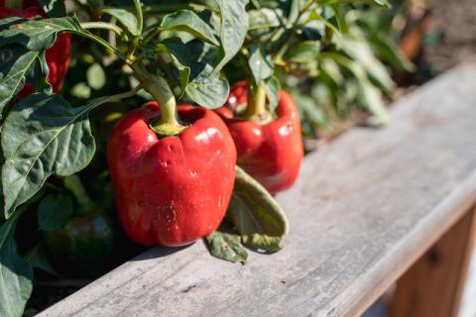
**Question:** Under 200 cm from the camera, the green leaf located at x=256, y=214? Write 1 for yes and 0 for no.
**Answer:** 1

